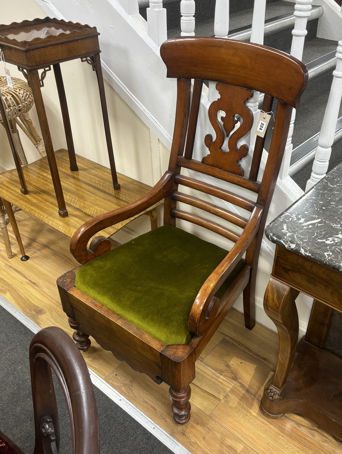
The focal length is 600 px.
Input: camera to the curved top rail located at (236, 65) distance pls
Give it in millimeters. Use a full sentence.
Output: The curved top rail located at (236, 65) is at a depth of 1930mm.
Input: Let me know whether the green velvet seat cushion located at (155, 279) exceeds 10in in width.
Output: yep
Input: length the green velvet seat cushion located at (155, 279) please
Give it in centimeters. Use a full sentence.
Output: Taking its longest dimension, the green velvet seat cushion located at (155, 279) measures about 58.4cm.
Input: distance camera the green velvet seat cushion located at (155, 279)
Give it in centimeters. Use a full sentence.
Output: The z-distance from the camera to the green velvet seat cushion located at (155, 279) is 206.8cm.
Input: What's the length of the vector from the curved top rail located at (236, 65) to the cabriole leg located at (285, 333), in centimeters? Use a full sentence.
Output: The distance from the curved top rail located at (236, 65) to the cabriole leg located at (285, 333) is 89.1cm.
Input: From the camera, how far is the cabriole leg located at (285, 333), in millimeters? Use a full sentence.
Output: From the viewpoint of this photo, the cabriole leg located at (285, 333) is 1984mm away.
